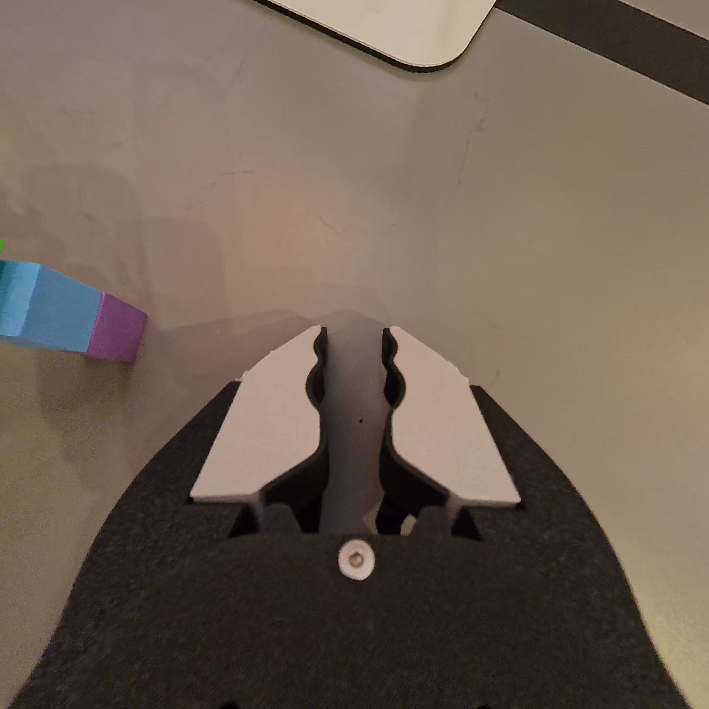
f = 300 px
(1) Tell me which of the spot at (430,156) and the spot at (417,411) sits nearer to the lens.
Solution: spot at (417,411)
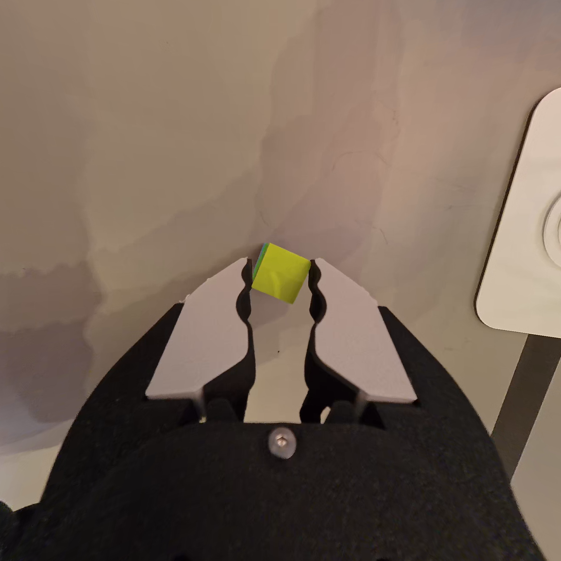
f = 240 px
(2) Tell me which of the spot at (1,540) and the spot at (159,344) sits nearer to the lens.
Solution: spot at (159,344)
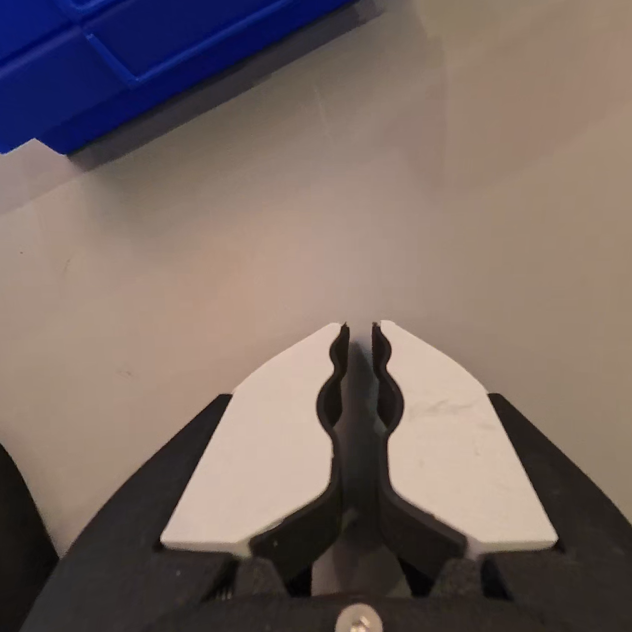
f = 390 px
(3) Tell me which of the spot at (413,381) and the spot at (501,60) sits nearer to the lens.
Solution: spot at (413,381)
